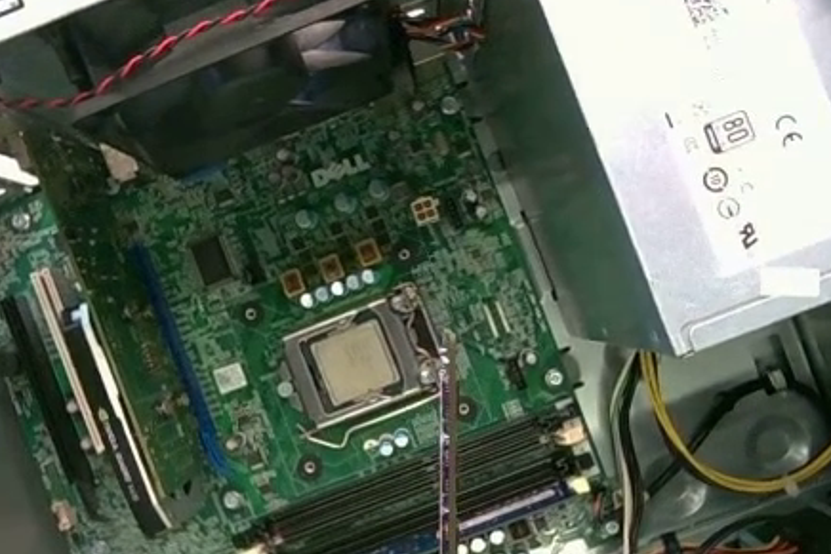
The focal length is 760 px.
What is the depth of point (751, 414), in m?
0.348
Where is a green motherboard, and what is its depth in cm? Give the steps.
Position in the image: (235, 328)
Edge pixels: (27, 438), (529, 270)
Size in the image = sqrt((529 - 27)^2 + (438 - 270)^2) = 529 px
Real size ≈ 24.3 cm
Depth = focal length * real size / size in the image = 760 * 24.3 / 529 = 34.9 cm
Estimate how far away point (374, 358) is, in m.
0.338
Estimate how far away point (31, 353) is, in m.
0.344
